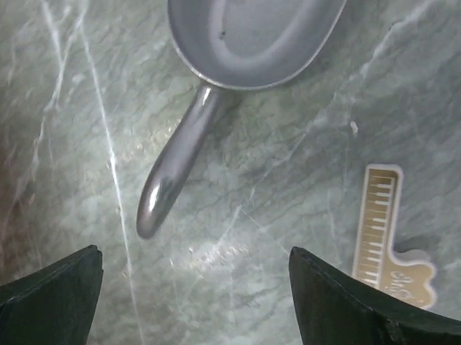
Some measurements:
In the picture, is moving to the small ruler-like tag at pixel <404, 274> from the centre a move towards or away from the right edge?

towards

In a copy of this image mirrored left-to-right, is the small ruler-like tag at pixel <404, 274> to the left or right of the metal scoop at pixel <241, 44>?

left

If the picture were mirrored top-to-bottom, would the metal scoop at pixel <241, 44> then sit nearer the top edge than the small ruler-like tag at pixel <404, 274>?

no

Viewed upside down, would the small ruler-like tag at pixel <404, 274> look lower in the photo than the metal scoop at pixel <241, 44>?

no

